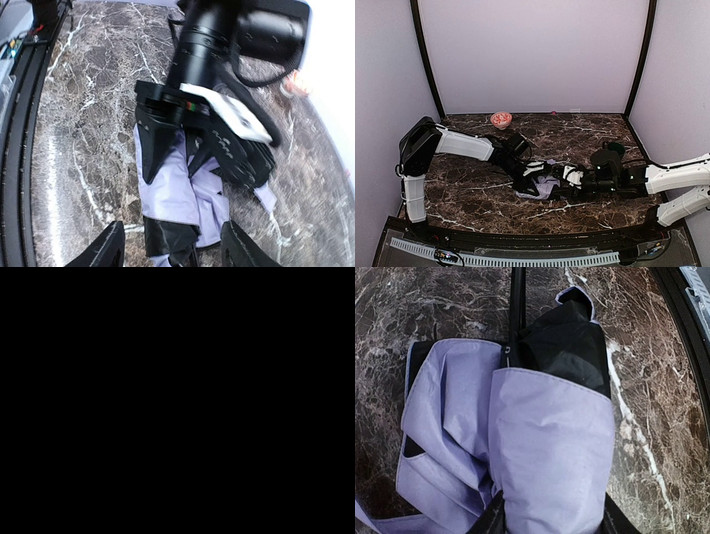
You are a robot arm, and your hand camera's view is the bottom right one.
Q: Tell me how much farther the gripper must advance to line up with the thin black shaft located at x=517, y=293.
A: The thin black shaft located at x=517, y=293: 0.109 m.
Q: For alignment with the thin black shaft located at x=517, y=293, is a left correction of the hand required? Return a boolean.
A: True
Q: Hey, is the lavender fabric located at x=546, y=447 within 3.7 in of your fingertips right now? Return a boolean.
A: True
